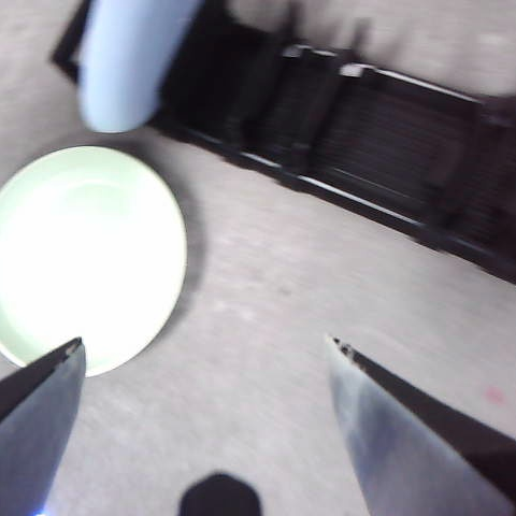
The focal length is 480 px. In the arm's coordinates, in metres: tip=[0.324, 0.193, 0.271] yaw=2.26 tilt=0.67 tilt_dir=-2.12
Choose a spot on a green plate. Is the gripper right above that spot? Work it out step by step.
Green plate: at (77, 259)
Going straight down, the gripper lands at: (294, 373)
Error right in the picture ≈ -0.191 m
Error up in the picture ≈ 0.099 m
Picture right, in the arm's axes = (cos(yaw), sin(yaw)) = (cos(2.26), sin(2.26)) = (-0.636, 0.772)
Picture up, in the arm's axes = (-sin(yaw), cos(yaw)) = (-0.772, -0.636)
Move = error right × picture right + error up × picture up = -0.191 × (-0.636, 0.772) + 0.099 × (-0.772, -0.636) = (0.045, -0.210) m
Target = tip + move = (0.324, 0.193) + (0.045, -0.210) = (0.369, -0.017) m
Distance to move = √(0.045² + (-0.210)²) = 0.215 m
Lined up (within 0.02 m)? 0.215 ≥ 0.02, so no
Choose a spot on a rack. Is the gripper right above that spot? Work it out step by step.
Rack: at (377, 141)
Going straight down, the gripper lands at: (294, 373)
Error right in the picture ≈ 0.072 m
Error up in the picture ≈ 0.179 m
Picture right, in the arm's axes = (cos(yaw), sin(yaw)) = (cos(2.26), sin(2.26)) = (-0.636, 0.772)
Picture up, in the arm's axes = (-sin(yaw), cos(yaw)) = (-0.772, -0.636)
Move = error right × picture right + error up × picture up = 0.072 × (-0.636, 0.772) + 0.179 × (-0.772, -0.636) = (-0.184, -0.058) m
Target = tip + move = (0.324, 0.193) + (-0.184, -0.058) = (0.140, 0.135) m
Distance to move = √((-0.184)² + (-0.058)²) = 0.193 m
Lined up (within 0.02 m)? 0.193 ≥ 0.02, so no
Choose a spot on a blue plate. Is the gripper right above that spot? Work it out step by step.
Blue plate: at (131, 59)
Going straight down, the gripper lands at: (294, 373)
Error right in the picture ≈ -0.075 m
Error up in the picture ≈ 0.176 m
Picture right, in the arm's axes = (cos(yaw), sin(yaw)) = (cos(2.26), sin(2.26)) = (-0.636, 0.772)
Picture up, in the arm's axes = (-sin(yaw), cos(yaw)) = (-0.772, -0.636)
Move = error right × picture right + error up × picture up = -0.075 × (-0.636, 0.772) + 0.176 × (-0.772, -0.636) = (-0.088, -0.170) m
Target = tip + move = (0.324, 0.193) + (-0.088, -0.170) = (0.236, 0.023) m
Distance to move = √((-0.088)² + (-0.170)²) = 0.191 m
Lined up (within 0.02 m)? 0.191 ≥ 0.02, so no
